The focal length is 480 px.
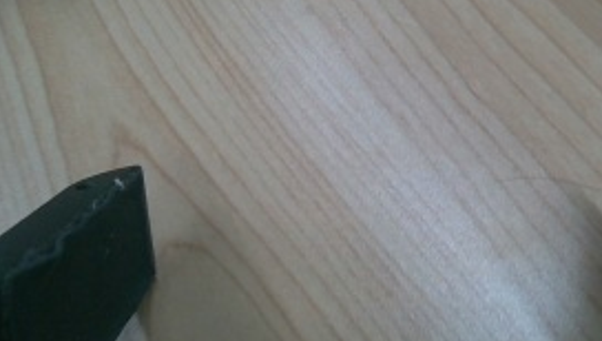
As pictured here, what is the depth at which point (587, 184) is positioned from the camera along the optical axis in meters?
0.098

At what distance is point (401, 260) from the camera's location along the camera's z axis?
0.096m

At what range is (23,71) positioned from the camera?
12.4cm

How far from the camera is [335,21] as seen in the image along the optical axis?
0.122 metres

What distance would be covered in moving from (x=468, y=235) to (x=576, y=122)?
0.038 metres

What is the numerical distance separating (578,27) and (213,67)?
9.2 centimetres

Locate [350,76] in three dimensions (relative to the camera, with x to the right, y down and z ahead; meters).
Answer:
(0.012, -0.023, 0.115)

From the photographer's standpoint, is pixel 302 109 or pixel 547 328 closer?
pixel 547 328

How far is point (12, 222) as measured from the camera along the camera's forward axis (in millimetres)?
108

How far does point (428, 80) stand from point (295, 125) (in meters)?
0.033

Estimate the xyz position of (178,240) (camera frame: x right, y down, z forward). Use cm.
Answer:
(-2.5, 1.4, 10.3)

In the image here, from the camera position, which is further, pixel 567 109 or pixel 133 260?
pixel 567 109

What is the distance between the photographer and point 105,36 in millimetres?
126

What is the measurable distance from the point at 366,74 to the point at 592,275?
0.214 ft

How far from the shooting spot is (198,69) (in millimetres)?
120

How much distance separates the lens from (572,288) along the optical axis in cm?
9.0

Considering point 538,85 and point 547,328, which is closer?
point 547,328

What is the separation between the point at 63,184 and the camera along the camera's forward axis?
0.362ft

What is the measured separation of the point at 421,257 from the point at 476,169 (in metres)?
0.024

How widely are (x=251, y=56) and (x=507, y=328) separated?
8.4cm

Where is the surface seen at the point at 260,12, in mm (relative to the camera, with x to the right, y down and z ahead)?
(-10, -41, 125)
